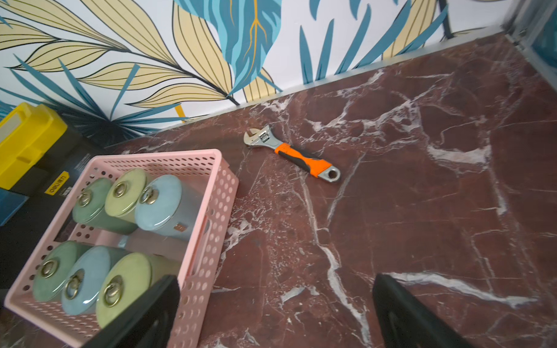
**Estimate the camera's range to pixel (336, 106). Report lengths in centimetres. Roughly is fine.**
37 centimetres

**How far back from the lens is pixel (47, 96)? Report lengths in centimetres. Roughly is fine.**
48 centimetres

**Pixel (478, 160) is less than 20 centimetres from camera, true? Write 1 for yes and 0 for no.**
0

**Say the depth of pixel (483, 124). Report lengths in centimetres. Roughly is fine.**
28 centimetres

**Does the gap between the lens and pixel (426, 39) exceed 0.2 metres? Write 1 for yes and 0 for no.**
1

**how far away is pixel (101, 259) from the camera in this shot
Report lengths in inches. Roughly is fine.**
11 inches

